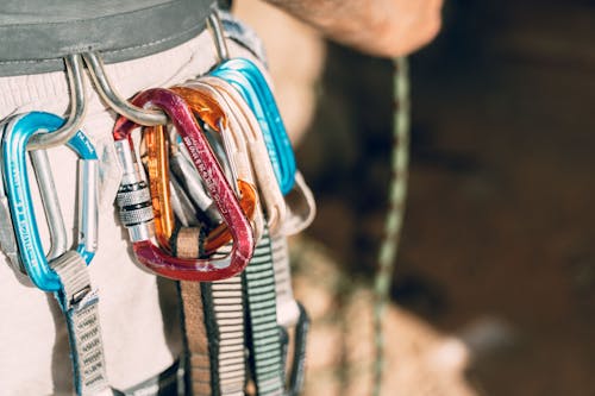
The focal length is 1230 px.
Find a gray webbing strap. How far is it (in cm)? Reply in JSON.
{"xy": [226, 332], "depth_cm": 67.7}
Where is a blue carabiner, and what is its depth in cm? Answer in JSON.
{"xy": [263, 114], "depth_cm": 67.8}
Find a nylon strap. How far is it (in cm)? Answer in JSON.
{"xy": [212, 326], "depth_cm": 67.1}
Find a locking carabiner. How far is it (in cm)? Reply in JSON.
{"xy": [142, 195], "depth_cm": 63.2}
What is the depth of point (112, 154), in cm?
62.2
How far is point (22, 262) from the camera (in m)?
0.606
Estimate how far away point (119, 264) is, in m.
0.648
